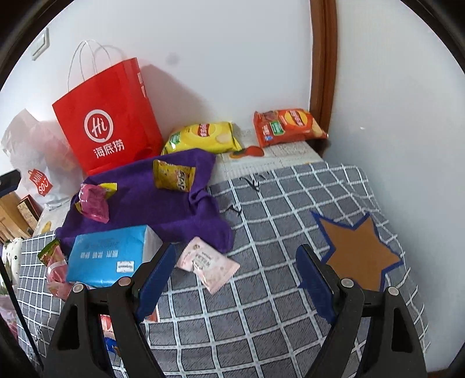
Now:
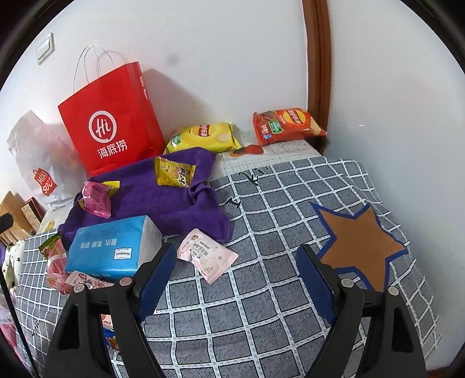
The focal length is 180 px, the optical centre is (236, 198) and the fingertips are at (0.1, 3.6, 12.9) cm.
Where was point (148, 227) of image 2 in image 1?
[149, 237]
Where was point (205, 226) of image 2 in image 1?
[205, 234]
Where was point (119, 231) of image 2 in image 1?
[120, 242]
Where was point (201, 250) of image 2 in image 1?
[203, 261]
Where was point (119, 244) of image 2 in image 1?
[121, 256]
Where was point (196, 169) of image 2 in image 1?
[196, 173]
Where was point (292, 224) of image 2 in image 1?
[293, 233]
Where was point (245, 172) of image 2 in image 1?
[246, 177]
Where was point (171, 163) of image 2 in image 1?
[170, 166]
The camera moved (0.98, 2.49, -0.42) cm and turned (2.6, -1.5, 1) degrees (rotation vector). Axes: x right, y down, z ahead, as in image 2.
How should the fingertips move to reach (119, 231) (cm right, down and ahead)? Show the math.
In image 1: (120, 242)
Lens distortion: too large to triangulate
Estimated depth ≈ 19.9 cm
Right of the camera ≈ -15.4 cm
Down from the camera ≈ 4.4 cm
From the fingertips = (right, down, depth) - fingertips = (-15.4, 4.4, 19.9) - (0.1, 3.6, 12.9) = (-15.5, 0.8, 7.0) cm
Between the fingers? no
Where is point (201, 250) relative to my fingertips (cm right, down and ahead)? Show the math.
In image 1: (203, 261)
Lens distortion: too large to triangulate
Estimated depth ≈ 22.0 cm
Right of the camera ≈ -4.4 cm
Down from the camera ≈ 6.7 cm
From the fingertips = (right, down, depth) - fingertips = (-4.4, 6.7, 22.0) - (0.1, 3.6, 12.9) = (-4.5, 3.1, 9.1) cm
Between the fingers? no
